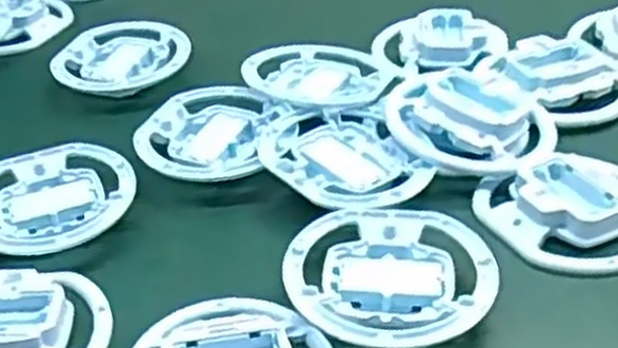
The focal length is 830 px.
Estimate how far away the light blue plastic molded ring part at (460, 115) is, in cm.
51.6
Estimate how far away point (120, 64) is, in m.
0.633
